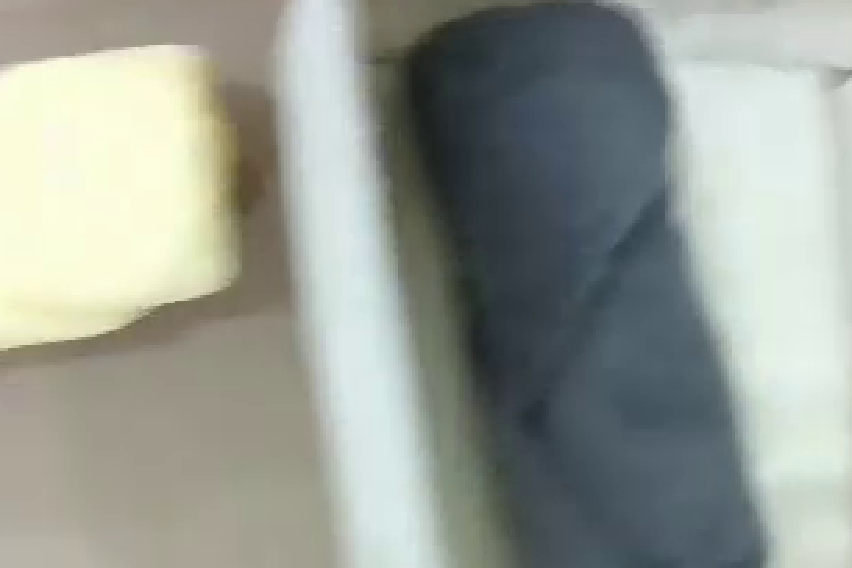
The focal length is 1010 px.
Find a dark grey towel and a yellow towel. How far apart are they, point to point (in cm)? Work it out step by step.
Dark grey towel: at (541, 98), depth ≈ 26.3 cm
Yellow towel: at (48, 204), depth ≈ 25.5 cm
Offset in the image plane ≈ 13.5 cm
Depth offset = 26.3 - 25.5 = 0.8 cm
Straight-line distance = √(offset in the image plane² + depth offset²) = √(13.5² + 0.8²) = 13.5 cm
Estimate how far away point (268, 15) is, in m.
0.32
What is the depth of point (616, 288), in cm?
27.3
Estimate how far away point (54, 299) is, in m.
0.27
